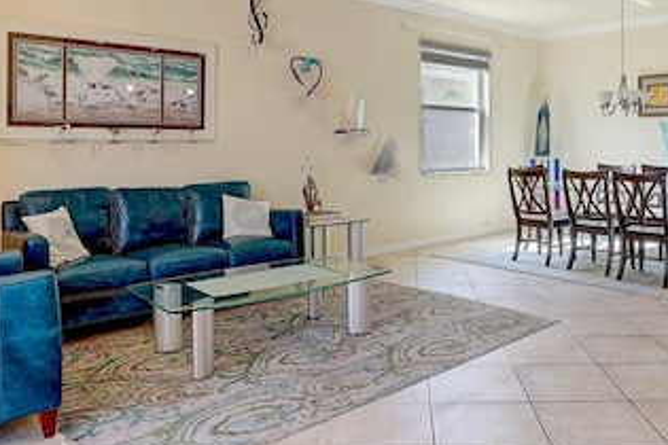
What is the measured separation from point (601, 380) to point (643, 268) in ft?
8.78

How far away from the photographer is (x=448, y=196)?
7.05 meters

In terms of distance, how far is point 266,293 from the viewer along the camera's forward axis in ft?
11.1

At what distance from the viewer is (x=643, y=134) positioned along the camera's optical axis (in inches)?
282

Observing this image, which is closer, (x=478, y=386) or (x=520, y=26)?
(x=478, y=386)

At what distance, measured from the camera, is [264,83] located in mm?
5340

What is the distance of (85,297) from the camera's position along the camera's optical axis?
3.81m

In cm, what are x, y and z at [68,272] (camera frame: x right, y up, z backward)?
(-154, -26, -379)

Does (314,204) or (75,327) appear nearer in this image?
(75,327)

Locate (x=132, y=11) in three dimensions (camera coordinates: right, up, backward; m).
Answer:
(-1.53, 1.64, -4.61)

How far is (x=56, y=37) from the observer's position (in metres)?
4.32

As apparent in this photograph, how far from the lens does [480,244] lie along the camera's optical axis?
270 inches

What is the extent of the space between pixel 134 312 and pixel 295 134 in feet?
7.45

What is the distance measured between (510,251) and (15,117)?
4694mm

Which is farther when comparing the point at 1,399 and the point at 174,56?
the point at 174,56

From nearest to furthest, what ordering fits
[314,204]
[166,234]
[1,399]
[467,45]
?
[1,399], [166,234], [314,204], [467,45]

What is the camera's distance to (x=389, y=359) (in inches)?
134

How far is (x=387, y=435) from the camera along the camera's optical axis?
8.42 ft

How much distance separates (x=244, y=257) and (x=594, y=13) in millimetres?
5176

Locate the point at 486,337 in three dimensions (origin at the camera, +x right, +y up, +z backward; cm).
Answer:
(95, -69, -366)

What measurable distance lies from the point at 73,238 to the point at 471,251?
156 inches

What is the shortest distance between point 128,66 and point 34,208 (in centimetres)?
124

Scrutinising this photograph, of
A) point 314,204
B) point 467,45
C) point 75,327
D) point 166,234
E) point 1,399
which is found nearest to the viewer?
point 1,399
